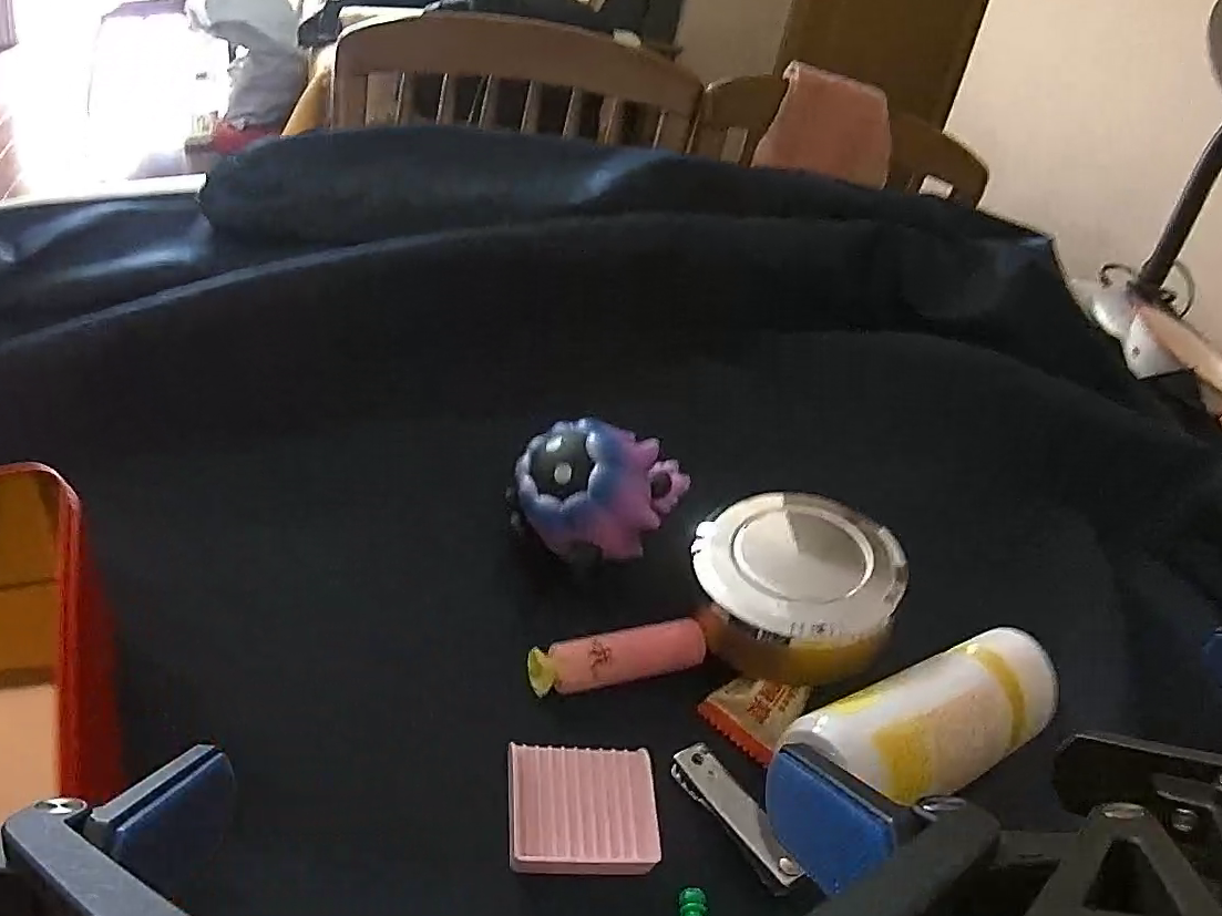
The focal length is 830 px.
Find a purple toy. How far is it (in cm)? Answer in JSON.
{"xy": [594, 489], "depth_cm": 27.3}
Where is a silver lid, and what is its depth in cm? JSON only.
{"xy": [797, 568], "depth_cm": 26.7}
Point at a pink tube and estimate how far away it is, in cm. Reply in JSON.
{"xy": [636, 654], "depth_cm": 26.5}
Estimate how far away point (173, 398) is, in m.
0.318
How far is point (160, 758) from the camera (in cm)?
22.9
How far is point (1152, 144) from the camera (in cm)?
69.6
